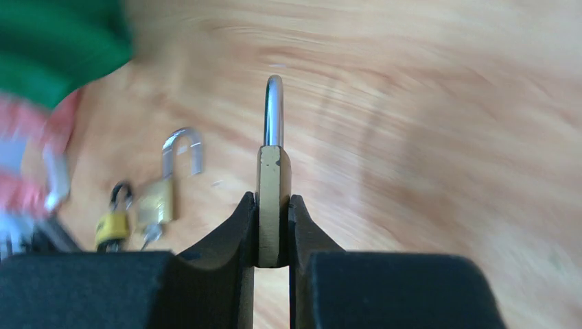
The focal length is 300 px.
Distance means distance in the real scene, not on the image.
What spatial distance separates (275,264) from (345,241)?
0.148 meters

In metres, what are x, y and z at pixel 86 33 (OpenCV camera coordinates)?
(-0.200, -0.129, 0.291)

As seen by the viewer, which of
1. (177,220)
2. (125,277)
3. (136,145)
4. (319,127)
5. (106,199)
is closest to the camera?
(125,277)

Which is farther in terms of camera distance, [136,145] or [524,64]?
[136,145]

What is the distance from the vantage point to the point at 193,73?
1.210 ft

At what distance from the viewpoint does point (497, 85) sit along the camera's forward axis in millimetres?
203

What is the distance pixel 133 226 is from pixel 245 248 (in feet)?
1.247

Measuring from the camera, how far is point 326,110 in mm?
268

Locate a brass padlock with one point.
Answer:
(274, 171)

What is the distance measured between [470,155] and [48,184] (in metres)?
0.603

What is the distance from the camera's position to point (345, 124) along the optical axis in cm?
25.8

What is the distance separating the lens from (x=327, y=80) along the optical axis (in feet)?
0.891

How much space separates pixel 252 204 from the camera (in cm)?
12.6

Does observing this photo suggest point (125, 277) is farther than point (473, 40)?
No

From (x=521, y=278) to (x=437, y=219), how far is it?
5.8 cm

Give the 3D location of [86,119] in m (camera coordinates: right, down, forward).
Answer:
(-0.347, -0.074, 0.503)

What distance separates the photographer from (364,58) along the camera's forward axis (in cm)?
25.5

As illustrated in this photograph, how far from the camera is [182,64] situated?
38.2cm
